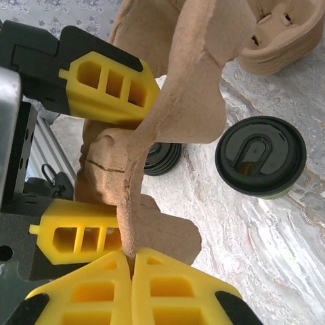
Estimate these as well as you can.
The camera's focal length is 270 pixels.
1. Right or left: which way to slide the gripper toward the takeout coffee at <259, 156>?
right
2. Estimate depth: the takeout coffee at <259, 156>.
0.271 meters
